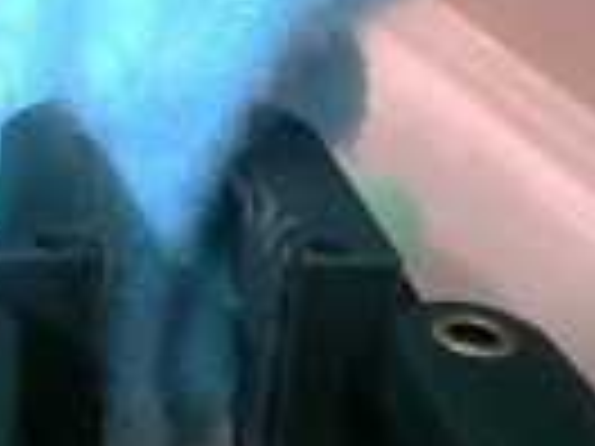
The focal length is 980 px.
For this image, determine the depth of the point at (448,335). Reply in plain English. That's 7.5 cm.
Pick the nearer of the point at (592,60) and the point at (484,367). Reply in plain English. It's the point at (484,367).
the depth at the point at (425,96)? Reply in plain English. Estimated at 30.7 cm.
